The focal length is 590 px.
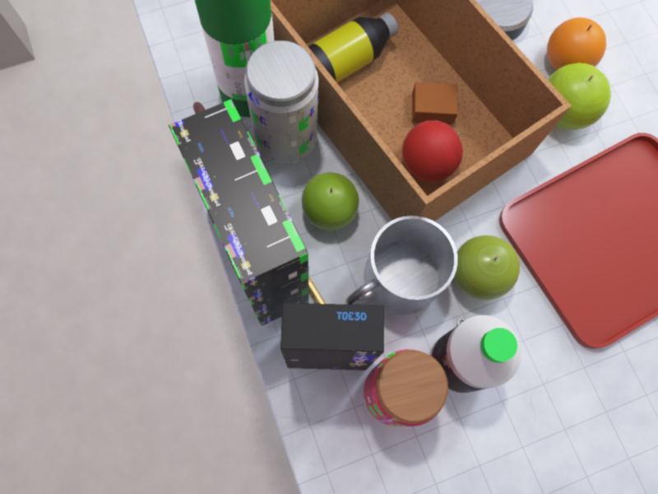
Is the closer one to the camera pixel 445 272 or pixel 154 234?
pixel 445 272

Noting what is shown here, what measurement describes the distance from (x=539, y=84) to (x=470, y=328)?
0.290 metres

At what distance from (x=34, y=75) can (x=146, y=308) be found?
0.762 meters

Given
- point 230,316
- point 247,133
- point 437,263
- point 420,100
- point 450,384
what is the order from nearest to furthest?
point 247,133, point 450,384, point 437,263, point 420,100, point 230,316

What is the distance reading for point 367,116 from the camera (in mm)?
759

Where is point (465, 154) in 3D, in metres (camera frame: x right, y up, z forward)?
(0.172, 0.117, 0.748)

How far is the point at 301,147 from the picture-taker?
702 millimetres

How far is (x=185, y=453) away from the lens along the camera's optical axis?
1.391 m

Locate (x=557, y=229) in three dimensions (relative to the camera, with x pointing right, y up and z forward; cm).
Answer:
(27.9, 2.2, 72.2)

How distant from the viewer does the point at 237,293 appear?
0.690 meters

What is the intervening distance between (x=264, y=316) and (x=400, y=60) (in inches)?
15.38

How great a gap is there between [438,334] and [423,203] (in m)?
0.168

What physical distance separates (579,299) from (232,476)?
98.0 centimetres

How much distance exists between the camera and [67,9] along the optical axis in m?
1.736

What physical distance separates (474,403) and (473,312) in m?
0.103

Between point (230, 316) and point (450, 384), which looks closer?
point (450, 384)

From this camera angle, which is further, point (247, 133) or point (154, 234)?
point (154, 234)

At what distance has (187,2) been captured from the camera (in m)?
0.804

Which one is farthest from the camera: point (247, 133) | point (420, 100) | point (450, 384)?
point (420, 100)

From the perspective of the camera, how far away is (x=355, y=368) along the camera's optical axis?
64.8 cm

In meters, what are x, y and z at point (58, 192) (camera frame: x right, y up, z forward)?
(-0.718, 0.145, 1.570)

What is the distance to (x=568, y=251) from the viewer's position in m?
0.714

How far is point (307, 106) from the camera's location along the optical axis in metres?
0.623
